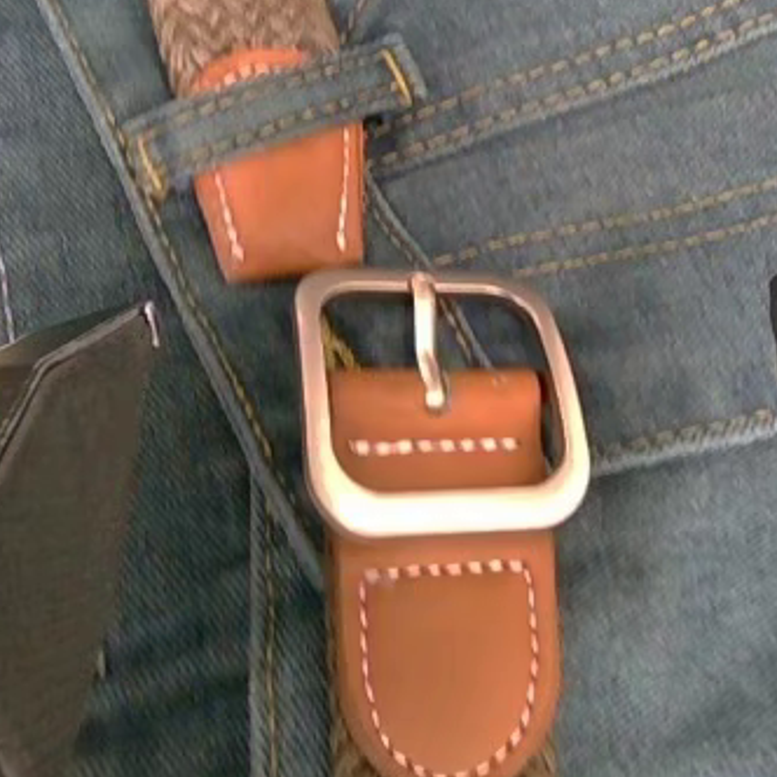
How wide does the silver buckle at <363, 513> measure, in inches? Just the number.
1.5
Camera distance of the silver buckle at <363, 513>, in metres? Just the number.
0.113
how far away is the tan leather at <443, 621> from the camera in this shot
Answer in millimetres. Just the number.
115
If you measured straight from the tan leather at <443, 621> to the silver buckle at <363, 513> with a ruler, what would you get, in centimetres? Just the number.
1.7
